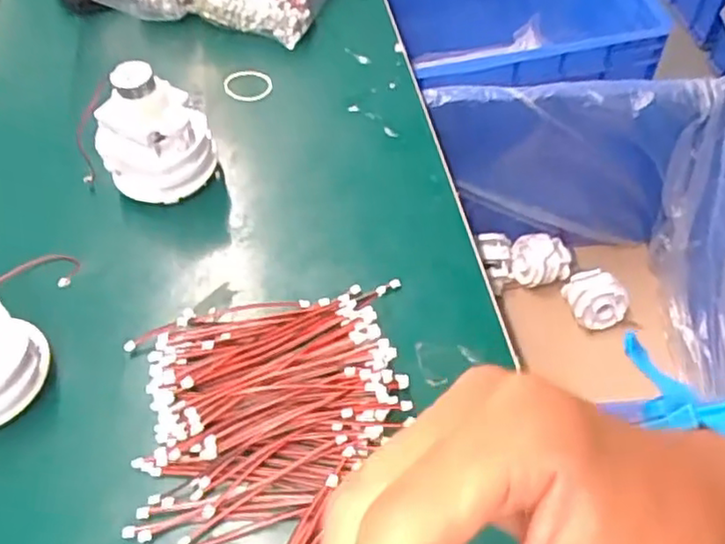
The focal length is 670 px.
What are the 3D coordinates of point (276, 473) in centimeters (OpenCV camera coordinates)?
(-4.3, 10.0, 33.4)

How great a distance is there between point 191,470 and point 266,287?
119 millimetres

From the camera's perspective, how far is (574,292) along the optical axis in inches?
34.47

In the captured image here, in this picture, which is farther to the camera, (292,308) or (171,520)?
(292,308)

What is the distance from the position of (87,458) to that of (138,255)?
0.436ft

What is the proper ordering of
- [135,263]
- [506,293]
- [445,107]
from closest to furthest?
[135,263] → [445,107] → [506,293]

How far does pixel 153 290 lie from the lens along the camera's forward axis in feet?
1.345

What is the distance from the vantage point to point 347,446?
0.337 metres

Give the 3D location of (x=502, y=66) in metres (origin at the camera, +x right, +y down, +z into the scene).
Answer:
(0.170, -0.248, 0.814)

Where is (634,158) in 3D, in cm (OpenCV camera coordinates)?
(33.0, -13.8, 81.6)

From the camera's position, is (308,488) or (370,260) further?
(370,260)

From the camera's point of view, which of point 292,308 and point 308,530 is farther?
point 292,308

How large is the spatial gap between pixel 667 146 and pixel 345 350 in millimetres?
620

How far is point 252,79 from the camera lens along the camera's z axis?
0.524m

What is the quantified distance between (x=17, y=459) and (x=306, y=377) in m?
0.159

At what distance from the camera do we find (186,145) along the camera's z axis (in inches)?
17.07

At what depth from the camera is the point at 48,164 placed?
52.8 cm

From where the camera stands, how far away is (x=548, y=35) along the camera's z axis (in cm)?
121.1

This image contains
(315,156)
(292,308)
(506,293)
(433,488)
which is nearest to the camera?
(433,488)

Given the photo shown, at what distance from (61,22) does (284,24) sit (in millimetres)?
207

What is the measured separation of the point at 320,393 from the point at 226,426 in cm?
5.0

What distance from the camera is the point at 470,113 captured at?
78.0 centimetres

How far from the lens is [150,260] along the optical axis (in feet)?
1.406
